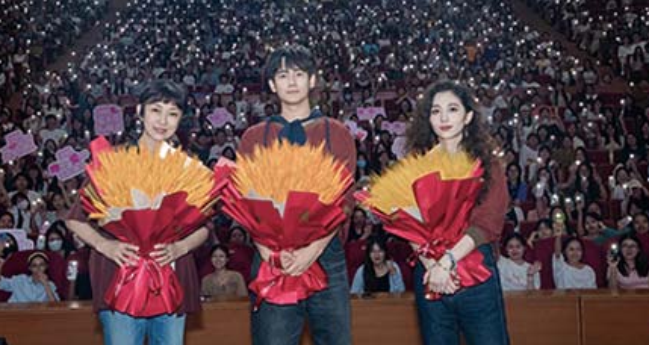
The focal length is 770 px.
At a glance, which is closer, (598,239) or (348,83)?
(598,239)

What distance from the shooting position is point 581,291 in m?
4.61

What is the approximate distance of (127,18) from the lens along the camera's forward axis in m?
19.4

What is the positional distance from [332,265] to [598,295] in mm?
2498

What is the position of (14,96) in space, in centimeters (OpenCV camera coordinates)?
(-508, -125, 1255)

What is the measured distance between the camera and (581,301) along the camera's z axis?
4.51 meters

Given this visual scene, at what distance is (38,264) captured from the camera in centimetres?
520

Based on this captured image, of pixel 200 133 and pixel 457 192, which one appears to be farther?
pixel 200 133

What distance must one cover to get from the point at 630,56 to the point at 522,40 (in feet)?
7.45

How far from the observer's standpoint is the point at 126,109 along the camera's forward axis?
10949 millimetres

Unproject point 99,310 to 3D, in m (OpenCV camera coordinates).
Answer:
(-0.78, 0.48, 2.63)

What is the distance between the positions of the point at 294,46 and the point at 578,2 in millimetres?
17424

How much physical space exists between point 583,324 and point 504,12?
50.5 ft

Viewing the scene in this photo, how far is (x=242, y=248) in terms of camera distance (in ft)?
18.8

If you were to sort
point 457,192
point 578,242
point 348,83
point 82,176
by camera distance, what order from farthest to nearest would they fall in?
point 348,83 > point 82,176 > point 578,242 > point 457,192

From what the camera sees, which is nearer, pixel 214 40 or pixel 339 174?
pixel 339 174

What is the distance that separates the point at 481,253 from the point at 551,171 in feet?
20.1

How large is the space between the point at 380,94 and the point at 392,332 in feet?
25.2

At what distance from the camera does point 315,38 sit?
635 inches

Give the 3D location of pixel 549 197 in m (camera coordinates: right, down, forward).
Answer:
(2.23, 0.25, 7.78)

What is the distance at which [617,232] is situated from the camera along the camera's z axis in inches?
246

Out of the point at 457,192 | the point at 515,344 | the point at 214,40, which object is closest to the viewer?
the point at 457,192

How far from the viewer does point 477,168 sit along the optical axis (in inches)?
95.0
